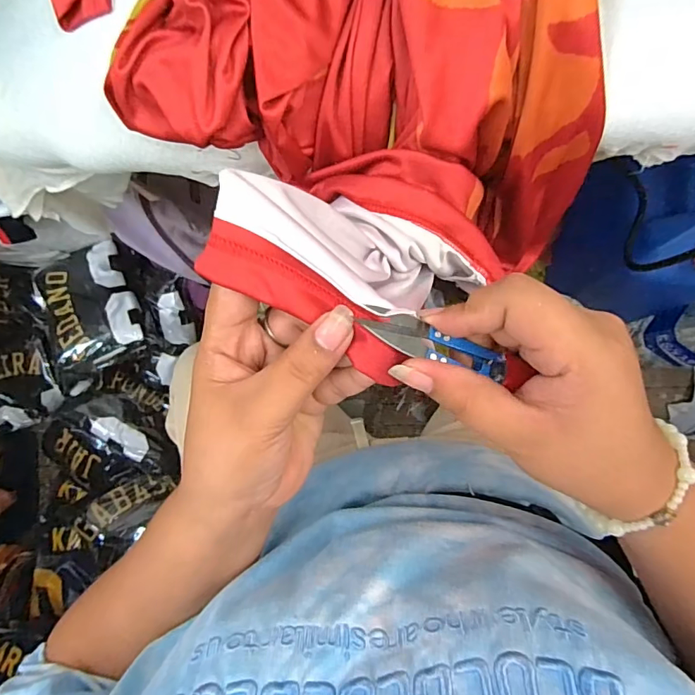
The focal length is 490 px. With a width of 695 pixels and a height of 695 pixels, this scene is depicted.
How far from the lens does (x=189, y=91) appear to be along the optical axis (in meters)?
0.268

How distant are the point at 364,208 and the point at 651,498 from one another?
21.5 centimetres

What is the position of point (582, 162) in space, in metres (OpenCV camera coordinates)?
(0.162, -0.127, 0.335)

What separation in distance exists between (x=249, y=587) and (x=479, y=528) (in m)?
0.134

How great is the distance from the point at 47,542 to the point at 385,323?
1.071m

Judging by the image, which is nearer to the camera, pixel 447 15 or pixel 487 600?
pixel 487 600

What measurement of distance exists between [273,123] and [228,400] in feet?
0.534

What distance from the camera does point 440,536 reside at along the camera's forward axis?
27.5cm

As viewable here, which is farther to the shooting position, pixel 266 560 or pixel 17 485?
pixel 17 485

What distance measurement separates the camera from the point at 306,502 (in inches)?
14.99

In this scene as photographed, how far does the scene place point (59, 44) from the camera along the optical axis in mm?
339

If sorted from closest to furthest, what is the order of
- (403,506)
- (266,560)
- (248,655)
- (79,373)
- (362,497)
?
(248,655), (266,560), (403,506), (362,497), (79,373)

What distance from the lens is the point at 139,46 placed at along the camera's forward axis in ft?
0.926

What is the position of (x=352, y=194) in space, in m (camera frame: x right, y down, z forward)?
(0.003, -0.096, 0.307)

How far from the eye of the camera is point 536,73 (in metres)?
0.279

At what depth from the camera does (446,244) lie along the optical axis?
0.319 m

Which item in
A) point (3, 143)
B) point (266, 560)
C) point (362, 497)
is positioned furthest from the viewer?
point (3, 143)

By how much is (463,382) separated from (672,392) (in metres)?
0.992

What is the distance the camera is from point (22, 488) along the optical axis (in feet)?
3.534

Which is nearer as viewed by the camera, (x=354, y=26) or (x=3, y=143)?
(x=354, y=26)

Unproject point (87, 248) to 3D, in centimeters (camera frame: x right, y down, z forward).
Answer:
(-51.1, -19.5, 95.7)

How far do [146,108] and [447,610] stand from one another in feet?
1.053

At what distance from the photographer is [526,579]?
0.236 metres
